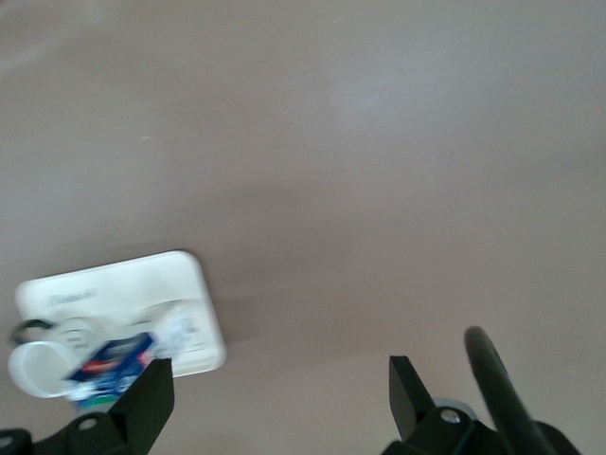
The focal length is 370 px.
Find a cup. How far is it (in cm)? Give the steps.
Position in the image: (44, 355)
Opposite edges: (55, 323), (58, 395)
Span in the image = sqrt((58 - 55)**2 + (395 - 323)**2) = 72 px
Actual span ~ 11.0 cm
Depth = focal length * actual span / span in the image = 370 * 11.0 / 72 = 56.5 cm
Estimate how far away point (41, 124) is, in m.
0.55
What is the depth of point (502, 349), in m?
0.62
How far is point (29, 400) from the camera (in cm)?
66.5
